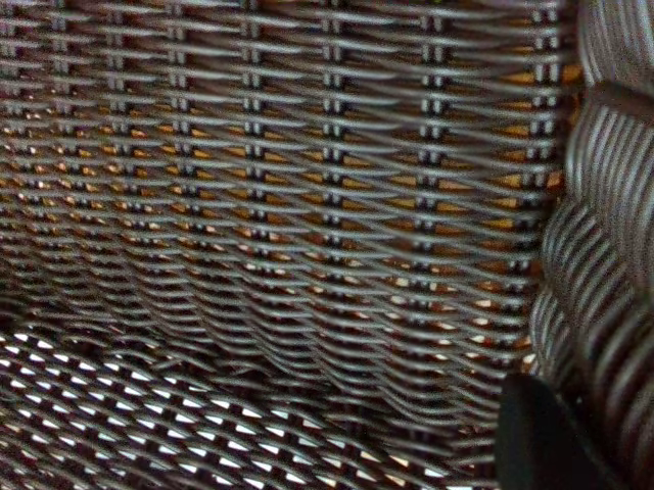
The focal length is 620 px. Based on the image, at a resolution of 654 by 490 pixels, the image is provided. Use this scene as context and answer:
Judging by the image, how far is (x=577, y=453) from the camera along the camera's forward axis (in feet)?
0.310

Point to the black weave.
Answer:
(306, 205)

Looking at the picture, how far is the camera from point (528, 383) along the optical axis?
4.63 inches

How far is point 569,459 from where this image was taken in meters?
0.092

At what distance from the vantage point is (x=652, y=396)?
0.102m

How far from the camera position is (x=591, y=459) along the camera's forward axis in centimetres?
9.4

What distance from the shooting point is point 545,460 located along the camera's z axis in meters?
0.092
